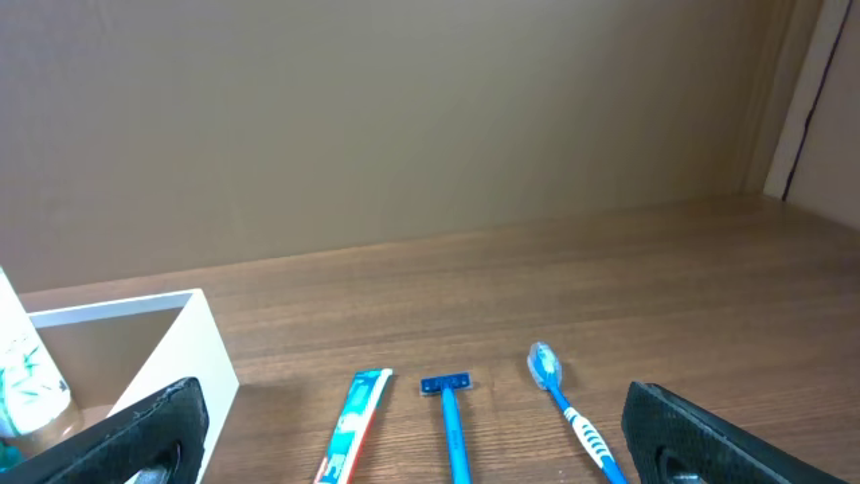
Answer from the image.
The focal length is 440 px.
How far must the jaws travel forward to reach the level of the toothpaste tube?

about 0.209 m

How far to the side of the end effector does the blue toothbrush located at x=544, y=367 lie?

0.092 m right

How much do the fingers need to go left or right to get in line with the blue razor located at x=446, y=383?

0.015 m right

